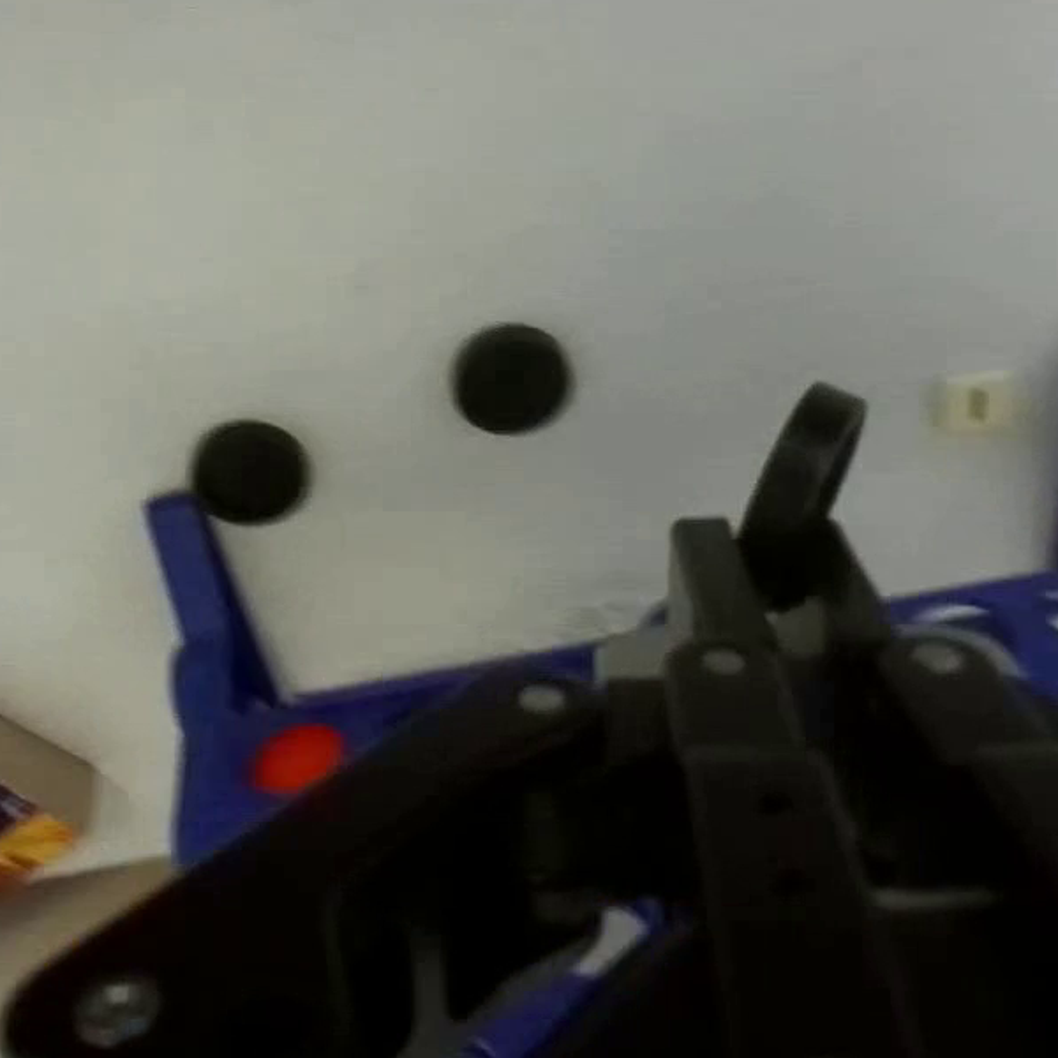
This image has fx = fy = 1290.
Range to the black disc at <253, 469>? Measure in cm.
About 34.6 cm
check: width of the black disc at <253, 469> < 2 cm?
No
